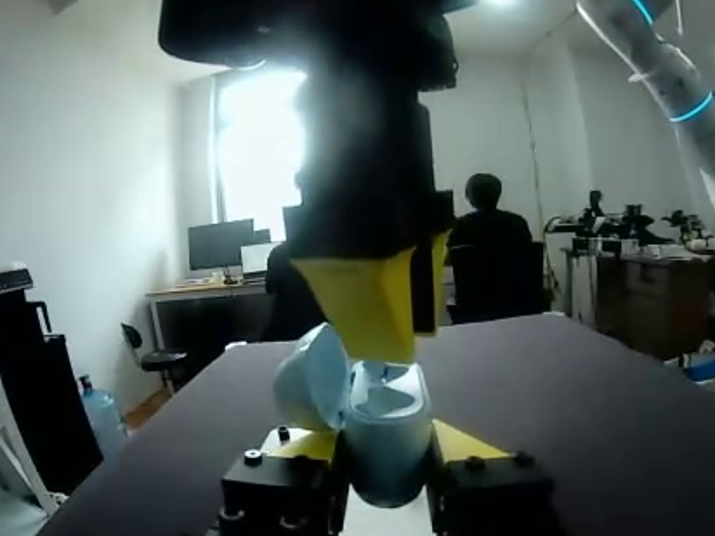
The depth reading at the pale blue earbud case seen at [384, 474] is 94 millimetres.
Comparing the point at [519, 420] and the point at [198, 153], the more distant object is the point at [198, 153].
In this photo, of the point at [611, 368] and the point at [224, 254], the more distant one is the point at [224, 254].
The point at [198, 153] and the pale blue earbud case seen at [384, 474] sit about 3331 millimetres from each other.
